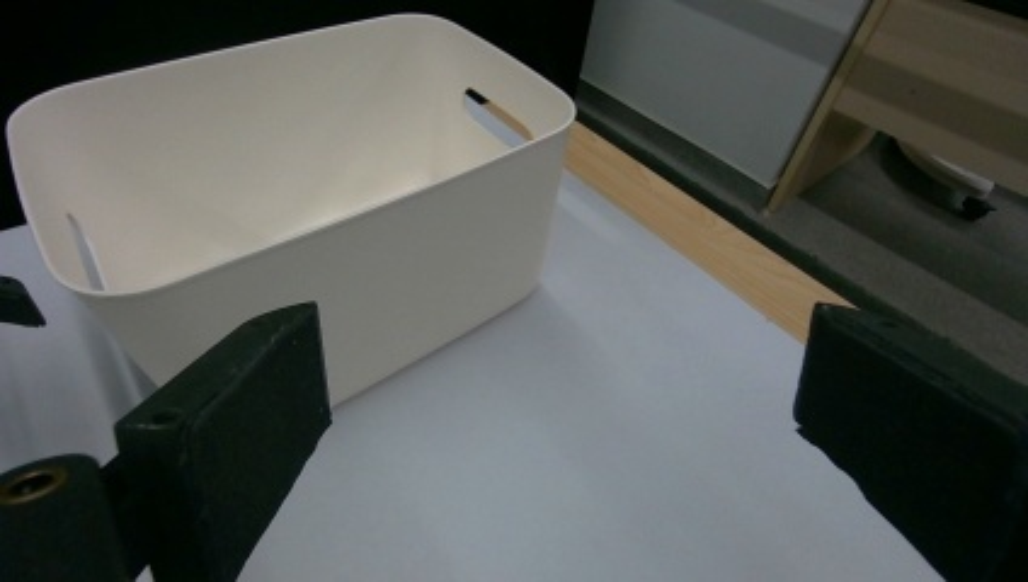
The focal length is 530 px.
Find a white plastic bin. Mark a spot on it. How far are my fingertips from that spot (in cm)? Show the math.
Where the fingertips would meet: at (554, 321), depth ≈ 11.2 cm
White plastic bin: at (263, 175), depth ≈ 37.6 cm
Forward = object depth - fingertip depth = 37.6 - 11.2 = 26.4 cm
Right of the fingertips ≈ -18.8 cm
Down from the fingertips ≈ -8.9 cm
Total distance = sqrt(forward^2 + right^2 + down^2) = sqrt(26.4^2 + (-18.8)^2 + (-8.9)^2) = 33.6 cm
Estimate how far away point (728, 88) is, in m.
1.343
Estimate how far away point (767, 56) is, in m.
1.246
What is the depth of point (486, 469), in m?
0.303
